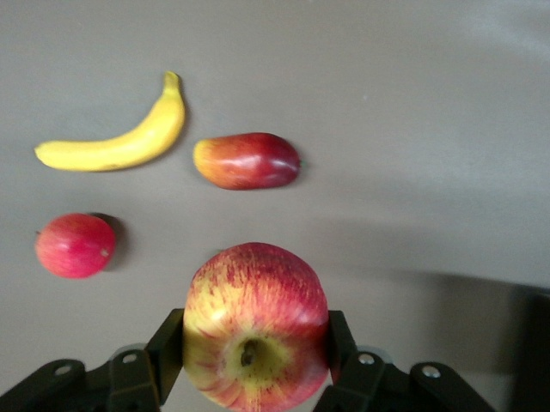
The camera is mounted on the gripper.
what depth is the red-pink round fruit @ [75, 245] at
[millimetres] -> 361mm, roughly.
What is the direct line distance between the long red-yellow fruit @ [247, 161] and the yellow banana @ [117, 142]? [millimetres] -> 154mm or so.
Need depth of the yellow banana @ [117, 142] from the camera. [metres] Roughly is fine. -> Depth: 0.38m.
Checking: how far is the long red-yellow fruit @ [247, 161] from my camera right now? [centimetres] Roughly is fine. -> 36cm or so.
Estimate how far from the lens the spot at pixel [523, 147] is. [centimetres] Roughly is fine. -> About 41cm from the camera.
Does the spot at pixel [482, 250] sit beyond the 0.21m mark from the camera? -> Yes.
